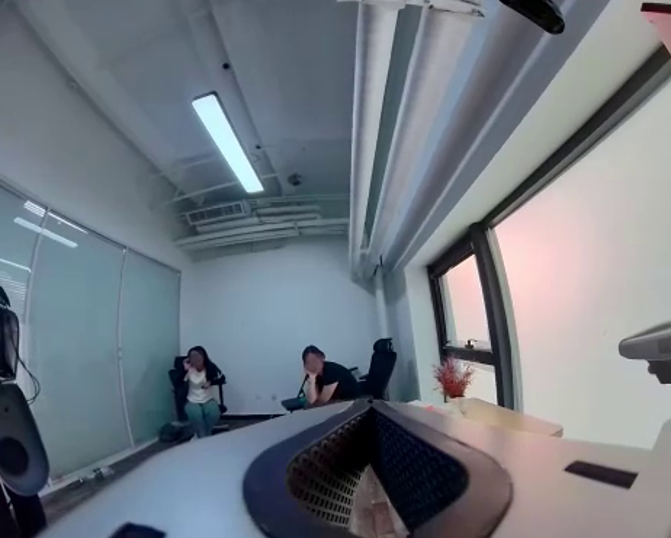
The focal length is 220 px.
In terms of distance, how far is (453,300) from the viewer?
181.2 cm

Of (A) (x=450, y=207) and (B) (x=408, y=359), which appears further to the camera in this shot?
(B) (x=408, y=359)

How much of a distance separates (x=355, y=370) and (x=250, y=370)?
153.4 centimetres

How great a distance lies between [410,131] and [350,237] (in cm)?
115.6

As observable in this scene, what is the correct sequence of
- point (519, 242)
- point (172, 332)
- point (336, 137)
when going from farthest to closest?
point (172, 332), point (336, 137), point (519, 242)

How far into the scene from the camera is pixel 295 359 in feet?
9.835

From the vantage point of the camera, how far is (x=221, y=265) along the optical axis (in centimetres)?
341.6

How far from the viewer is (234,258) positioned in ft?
11.310

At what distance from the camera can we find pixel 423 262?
2035 millimetres

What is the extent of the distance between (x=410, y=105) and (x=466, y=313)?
1.546 meters

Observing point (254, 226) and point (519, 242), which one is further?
point (254, 226)

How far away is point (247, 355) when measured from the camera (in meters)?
3.028

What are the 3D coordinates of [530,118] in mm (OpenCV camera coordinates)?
(631, -537, 502)

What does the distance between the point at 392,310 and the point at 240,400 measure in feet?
8.634

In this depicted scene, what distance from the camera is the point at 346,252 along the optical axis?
11.204 feet

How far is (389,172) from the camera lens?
1.155 meters

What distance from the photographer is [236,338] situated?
3.092 m

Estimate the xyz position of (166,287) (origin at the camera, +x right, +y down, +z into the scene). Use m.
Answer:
(-2.471, 0.212, 2.866)

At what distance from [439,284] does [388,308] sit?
116.8 centimetres

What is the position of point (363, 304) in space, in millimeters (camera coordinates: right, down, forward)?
(413, 525, 3190)

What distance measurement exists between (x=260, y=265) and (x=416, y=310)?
7.947 feet

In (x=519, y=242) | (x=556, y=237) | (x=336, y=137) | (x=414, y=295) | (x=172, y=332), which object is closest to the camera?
(x=556, y=237)

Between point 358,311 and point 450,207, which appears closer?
point 450,207
